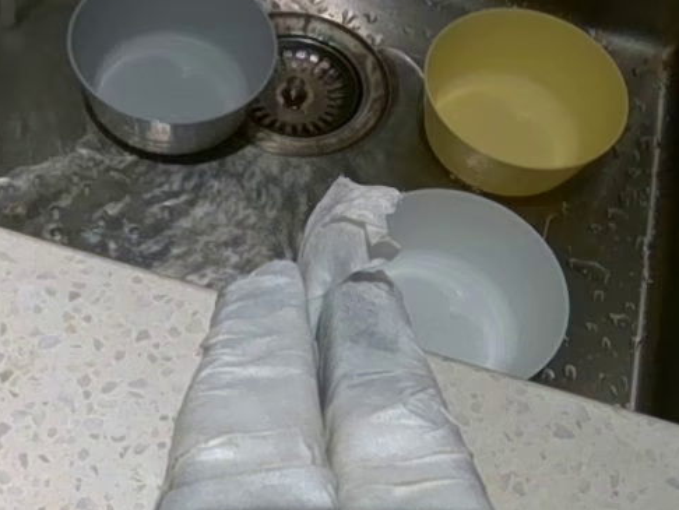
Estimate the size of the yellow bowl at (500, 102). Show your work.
Physical size ≈ 11.4 cm
Edges: (425, 102), (626, 102)
Size in pixels = 626 − 425 = 201 px
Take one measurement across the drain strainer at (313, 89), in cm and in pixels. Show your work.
Physical size ≈ 7.2 cm
Edges: (273, 79), (386, 107)
Size in pixels = √((386 − 273)² + (107 − 79)²) = 116 px
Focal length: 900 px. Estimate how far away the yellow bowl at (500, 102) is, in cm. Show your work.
Distance from the camera = focal length × physical size / size in pixels = 900 × 11.4 / 201 = 51.0 cm
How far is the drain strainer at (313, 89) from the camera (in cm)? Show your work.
Distance from the camera = focal length × physical size / size in pixels = 900 × 7.2 / 116 = 55.9 cm
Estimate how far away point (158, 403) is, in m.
0.232
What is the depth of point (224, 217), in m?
0.514
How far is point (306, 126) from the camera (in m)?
0.546
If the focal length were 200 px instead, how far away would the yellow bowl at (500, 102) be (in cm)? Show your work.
Distance from the camera = focal length × physical size / size in pixels = 200 × 11.4 / 201 = 11.3 cm
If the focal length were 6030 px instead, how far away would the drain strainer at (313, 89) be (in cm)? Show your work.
Distance from the camera = focal length × physical size / size in pixels = 6030 × 7.2 / 116 = 374.3 cm
